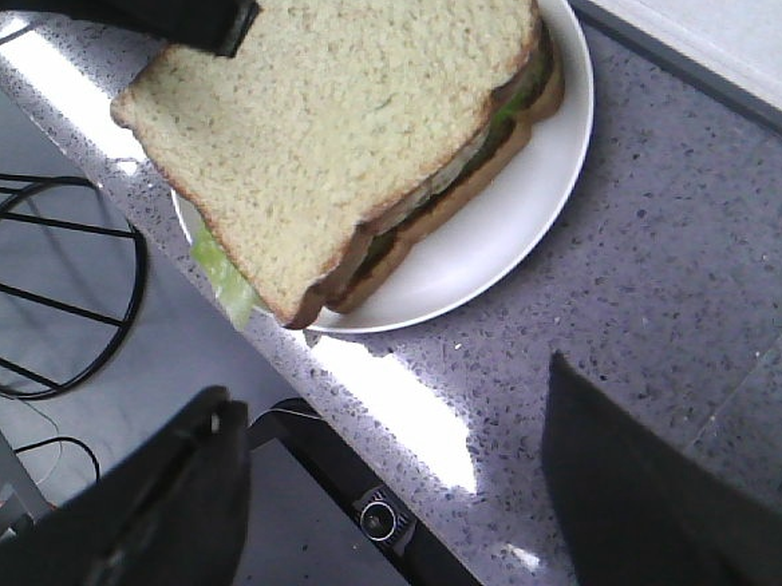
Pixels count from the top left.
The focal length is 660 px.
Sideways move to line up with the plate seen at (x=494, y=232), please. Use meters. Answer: 0.041 m to the right.
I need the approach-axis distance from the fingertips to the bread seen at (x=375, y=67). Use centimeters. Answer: Roughly 13.5 cm.
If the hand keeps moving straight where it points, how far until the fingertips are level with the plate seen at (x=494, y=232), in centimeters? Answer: Roughly 14.6 cm.
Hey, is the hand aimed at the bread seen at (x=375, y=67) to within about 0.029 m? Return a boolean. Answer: False
